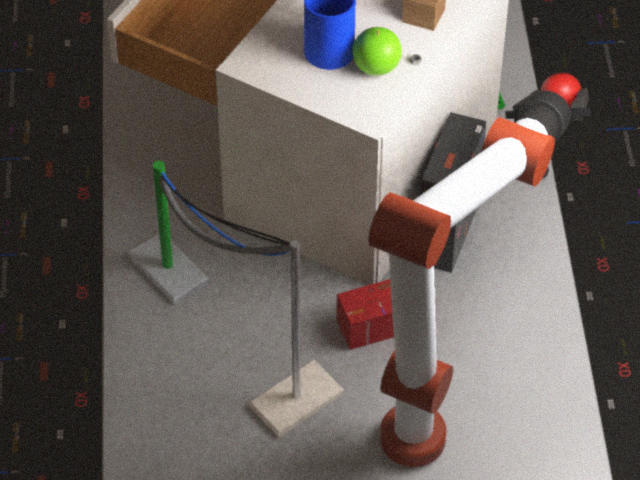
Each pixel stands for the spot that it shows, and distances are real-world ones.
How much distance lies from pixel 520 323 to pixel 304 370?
362 mm

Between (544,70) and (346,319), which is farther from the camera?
(544,70)

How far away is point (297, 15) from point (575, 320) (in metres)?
0.660

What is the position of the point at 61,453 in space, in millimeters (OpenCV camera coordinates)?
(-499, 412, 3828)

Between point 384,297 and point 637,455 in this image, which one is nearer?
point 384,297

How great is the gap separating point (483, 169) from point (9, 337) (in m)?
1.580

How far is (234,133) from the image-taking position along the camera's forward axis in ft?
10.299

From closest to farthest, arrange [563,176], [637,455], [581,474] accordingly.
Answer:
[581,474] → [637,455] → [563,176]

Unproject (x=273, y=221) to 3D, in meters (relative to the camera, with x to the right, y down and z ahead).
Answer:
(-0.076, -0.030, 3.251)

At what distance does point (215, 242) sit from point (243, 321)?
0.703ft

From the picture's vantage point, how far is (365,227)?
312.8cm

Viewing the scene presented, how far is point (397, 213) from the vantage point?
8.345ft

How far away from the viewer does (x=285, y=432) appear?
3.044m

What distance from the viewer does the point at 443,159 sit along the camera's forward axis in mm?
3128

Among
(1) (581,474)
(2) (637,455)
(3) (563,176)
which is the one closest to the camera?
(1) (581,474)

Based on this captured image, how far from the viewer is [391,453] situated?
9.842 ft

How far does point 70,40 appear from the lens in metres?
4.548

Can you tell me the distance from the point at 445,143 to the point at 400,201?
609 millimetres

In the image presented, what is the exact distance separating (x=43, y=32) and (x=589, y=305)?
1.428 m

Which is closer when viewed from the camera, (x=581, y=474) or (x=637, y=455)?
(x=581, y=474)

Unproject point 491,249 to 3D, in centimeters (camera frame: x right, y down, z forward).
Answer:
(28.4, 1.6, 328.2)

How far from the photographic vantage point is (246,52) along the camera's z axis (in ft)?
10.091

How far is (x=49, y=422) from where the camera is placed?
387.4cm
